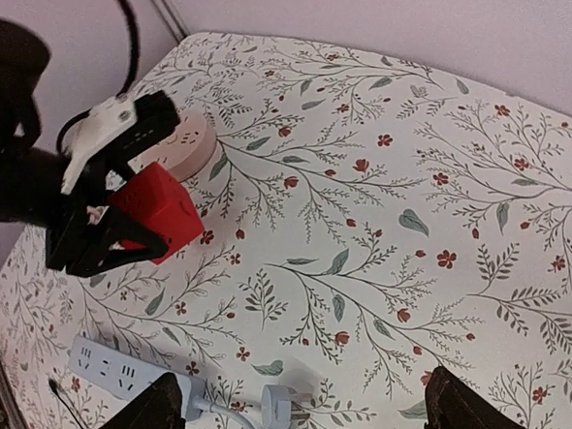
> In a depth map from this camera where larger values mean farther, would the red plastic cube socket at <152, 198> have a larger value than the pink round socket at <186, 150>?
No.
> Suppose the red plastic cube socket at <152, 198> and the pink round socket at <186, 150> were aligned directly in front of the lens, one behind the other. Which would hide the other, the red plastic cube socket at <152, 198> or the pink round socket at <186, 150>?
The red plastic cube socket.
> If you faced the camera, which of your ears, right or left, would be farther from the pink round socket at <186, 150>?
Left.
